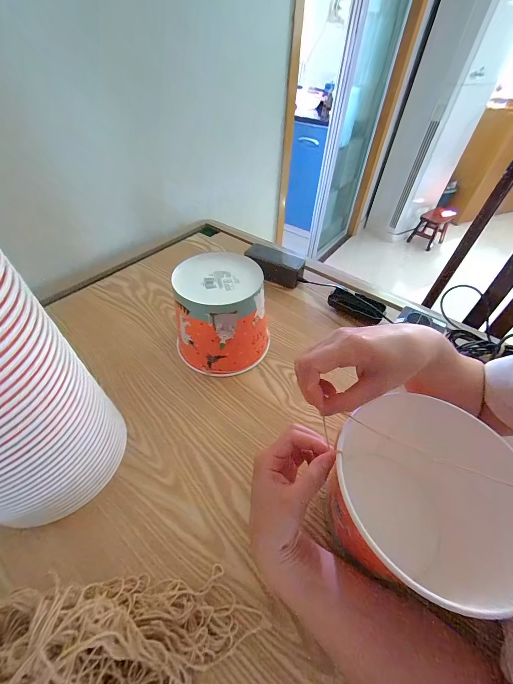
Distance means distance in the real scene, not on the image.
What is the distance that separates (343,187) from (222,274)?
1833 millimetres

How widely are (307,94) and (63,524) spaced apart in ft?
8.390

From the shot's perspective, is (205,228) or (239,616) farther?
(205,228)

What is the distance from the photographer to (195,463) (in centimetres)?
34.8

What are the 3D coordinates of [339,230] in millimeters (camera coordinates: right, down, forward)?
(664, -886, 2198)

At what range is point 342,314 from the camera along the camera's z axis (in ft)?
1.781

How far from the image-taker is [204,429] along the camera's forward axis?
37.9 centimetres

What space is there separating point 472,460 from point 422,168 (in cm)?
250.5

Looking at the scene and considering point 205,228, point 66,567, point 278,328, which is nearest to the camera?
point 66,567

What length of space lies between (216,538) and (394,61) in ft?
7.222

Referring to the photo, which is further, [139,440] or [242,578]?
[139,440]

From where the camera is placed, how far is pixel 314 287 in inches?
23.53

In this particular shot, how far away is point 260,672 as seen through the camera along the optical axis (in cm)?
22.7

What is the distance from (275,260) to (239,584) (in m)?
0.528

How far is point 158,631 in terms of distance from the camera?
0.728 feet

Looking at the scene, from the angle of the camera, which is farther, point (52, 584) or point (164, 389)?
point (164, 389)

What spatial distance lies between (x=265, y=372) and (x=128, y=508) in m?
0.258

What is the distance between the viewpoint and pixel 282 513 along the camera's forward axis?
0.772 feet

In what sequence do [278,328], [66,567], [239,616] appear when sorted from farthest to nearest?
1. [278,328]
2. [66,567]
3. [239,616]

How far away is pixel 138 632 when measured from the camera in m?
0.213

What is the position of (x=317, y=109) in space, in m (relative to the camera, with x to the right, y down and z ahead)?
(0.435, -1.630, 1.985)

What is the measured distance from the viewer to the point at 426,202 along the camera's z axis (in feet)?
7.367

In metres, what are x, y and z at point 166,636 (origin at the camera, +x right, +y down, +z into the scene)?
(-0.076, 0.249, 0.220)
